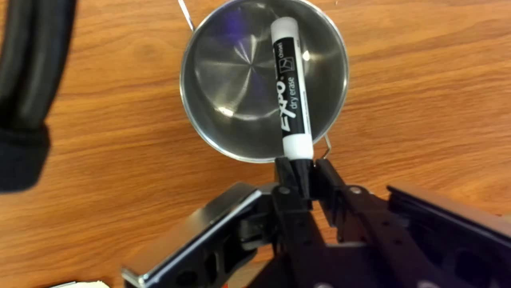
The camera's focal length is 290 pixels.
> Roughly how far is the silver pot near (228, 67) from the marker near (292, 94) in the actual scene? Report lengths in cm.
7.2 centimetres
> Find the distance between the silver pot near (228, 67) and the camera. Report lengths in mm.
223 millimetres
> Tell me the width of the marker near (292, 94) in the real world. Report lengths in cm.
1.6 centimetres
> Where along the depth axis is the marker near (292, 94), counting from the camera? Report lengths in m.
0.172 metres
